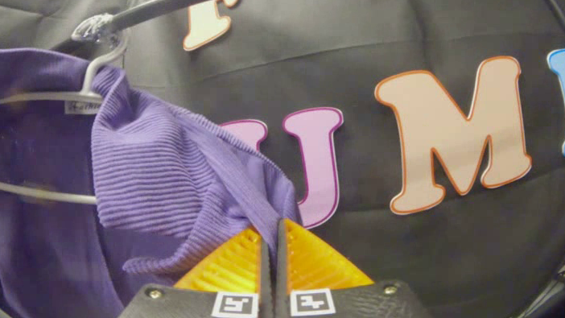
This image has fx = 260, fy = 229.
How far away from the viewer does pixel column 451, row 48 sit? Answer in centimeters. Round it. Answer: 40
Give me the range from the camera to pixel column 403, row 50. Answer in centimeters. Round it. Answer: 44
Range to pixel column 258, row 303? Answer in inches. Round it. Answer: 3
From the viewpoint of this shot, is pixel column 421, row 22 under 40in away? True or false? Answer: True
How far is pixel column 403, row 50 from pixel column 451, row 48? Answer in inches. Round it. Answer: 4
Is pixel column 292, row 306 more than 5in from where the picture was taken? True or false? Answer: False
